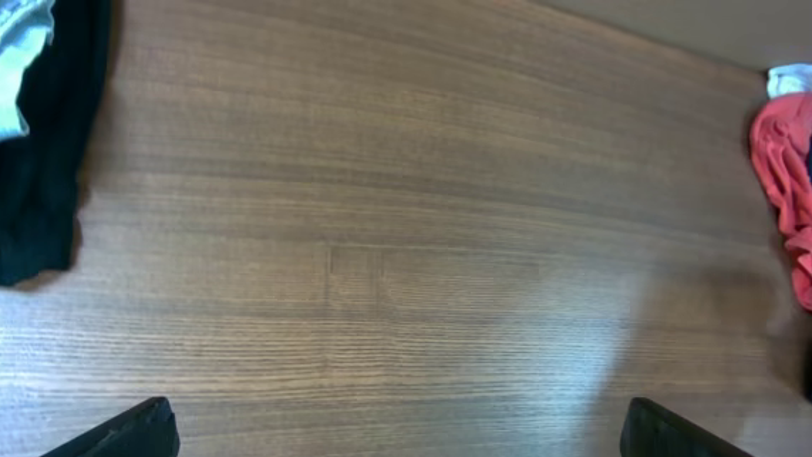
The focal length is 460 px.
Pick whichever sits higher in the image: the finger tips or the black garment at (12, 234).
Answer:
the black garment at (12, 234)
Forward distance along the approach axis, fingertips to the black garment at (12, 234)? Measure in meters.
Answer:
0.146 meters
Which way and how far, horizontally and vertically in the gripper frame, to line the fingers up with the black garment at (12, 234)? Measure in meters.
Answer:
left 0.202 meters, then down 0.021 meters
